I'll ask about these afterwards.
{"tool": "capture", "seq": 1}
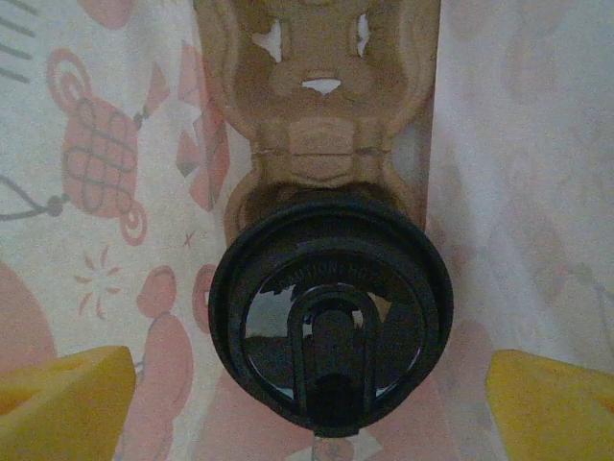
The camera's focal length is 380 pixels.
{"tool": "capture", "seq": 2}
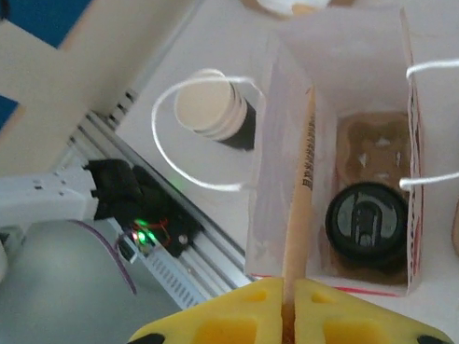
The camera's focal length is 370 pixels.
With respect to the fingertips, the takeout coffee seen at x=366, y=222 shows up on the right side of the frame.
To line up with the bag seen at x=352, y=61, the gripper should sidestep right.
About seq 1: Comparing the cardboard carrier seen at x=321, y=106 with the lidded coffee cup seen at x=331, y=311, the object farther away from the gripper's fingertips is the cardboard carrier.
